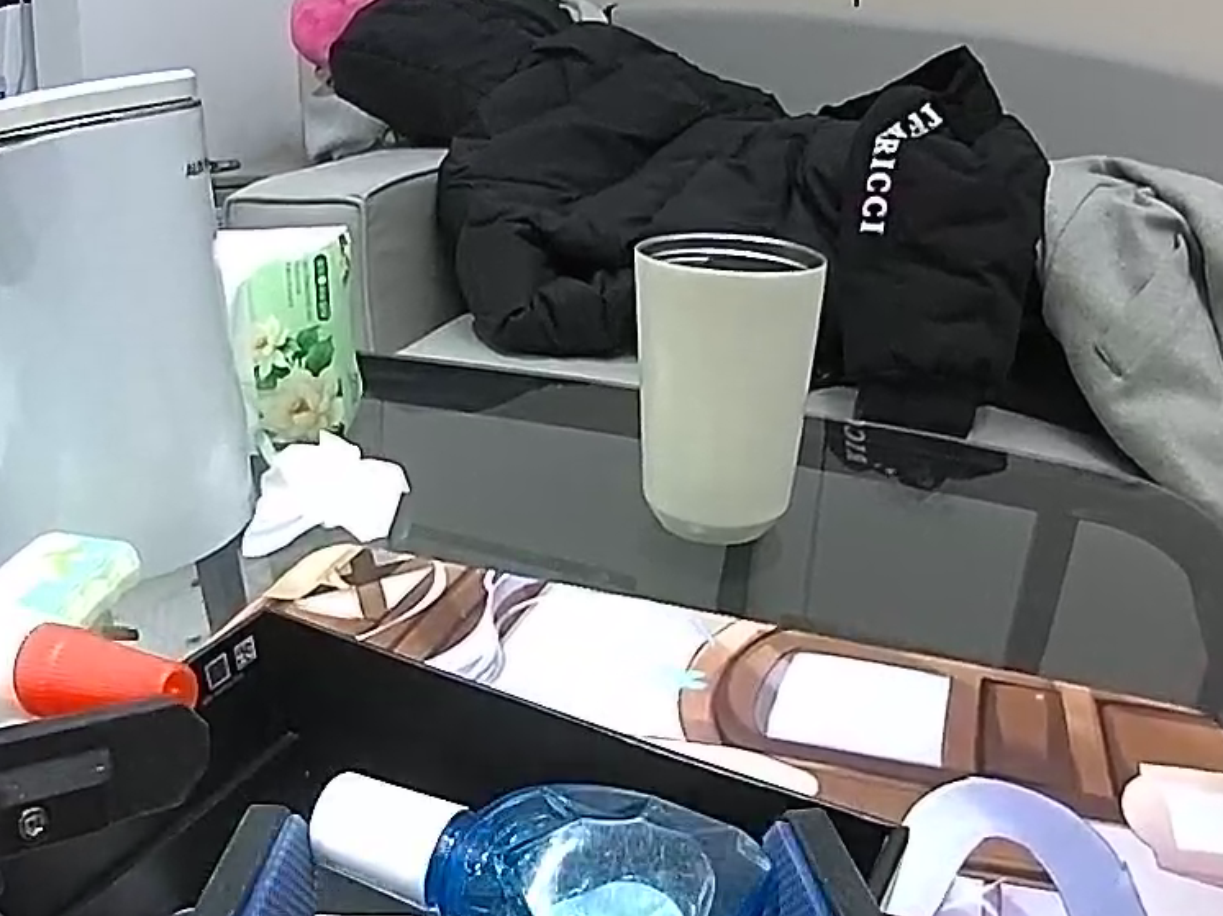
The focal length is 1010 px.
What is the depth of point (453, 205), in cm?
97.7
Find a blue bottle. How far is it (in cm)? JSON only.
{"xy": [604, 910], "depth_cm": 10.3}
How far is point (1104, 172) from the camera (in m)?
0.753
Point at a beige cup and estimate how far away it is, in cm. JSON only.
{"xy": [722, 303], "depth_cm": 39.0}
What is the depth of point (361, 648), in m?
0.249
